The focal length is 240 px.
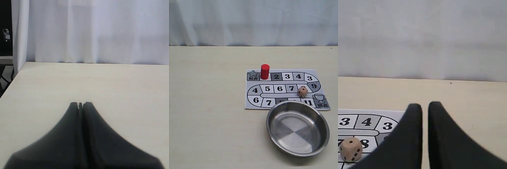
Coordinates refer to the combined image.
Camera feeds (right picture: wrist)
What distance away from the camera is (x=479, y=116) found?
0.569m

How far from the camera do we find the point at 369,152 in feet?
1.452

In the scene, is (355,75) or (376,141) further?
(355,75)

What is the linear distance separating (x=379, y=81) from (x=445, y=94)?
19.3 cm

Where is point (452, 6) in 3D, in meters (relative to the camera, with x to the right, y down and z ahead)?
(0.080, -0.209, 0.642)

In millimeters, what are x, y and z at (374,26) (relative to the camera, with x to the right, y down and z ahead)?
(-131, -160, 656)

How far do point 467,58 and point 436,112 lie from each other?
63.2 cm

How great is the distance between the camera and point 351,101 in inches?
23.21

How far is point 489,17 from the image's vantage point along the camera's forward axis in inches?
26.06

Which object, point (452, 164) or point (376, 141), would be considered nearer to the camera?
point (452, 164)

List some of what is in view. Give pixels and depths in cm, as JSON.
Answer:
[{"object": "die", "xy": [350, 149], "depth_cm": 40.6}]

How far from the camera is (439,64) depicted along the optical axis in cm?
72.2

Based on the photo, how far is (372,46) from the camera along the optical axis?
685 mm

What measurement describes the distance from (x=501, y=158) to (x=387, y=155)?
0.423 metres

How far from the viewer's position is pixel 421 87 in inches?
26.81

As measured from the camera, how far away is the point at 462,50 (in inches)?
27.72

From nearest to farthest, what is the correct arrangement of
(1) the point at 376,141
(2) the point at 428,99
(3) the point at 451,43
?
(1) the point at 376,141 → (2) the point at 428,99 → (3) the point at 451,43

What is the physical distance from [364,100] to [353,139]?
0.184 metres
